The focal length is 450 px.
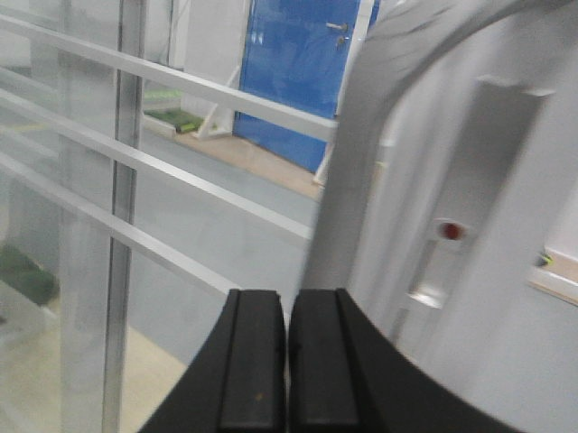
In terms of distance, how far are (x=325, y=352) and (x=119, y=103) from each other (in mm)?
300

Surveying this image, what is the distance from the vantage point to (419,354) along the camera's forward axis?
9.46 inches

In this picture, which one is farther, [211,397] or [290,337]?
[290,337]

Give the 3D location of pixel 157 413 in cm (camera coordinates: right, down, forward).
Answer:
(-2.1, 3.5, 7.4)

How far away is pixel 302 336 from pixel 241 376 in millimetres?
17

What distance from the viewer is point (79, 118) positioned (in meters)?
0.348

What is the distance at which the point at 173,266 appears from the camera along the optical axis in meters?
0.375

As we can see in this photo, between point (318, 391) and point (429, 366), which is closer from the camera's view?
point (318, 391)

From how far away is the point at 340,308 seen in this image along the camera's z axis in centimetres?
10.4

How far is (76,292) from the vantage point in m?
0.462

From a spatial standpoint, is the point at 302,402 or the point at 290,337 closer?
the point at 302,402

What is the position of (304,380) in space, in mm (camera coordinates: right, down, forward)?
(3, 32, 81)

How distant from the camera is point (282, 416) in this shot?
0.074m

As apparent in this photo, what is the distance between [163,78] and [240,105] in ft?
0.260

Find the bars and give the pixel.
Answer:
(181, 172)

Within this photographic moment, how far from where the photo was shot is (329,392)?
79mm

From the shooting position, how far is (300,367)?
8.5 cm

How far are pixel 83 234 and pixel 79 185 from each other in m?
0.042
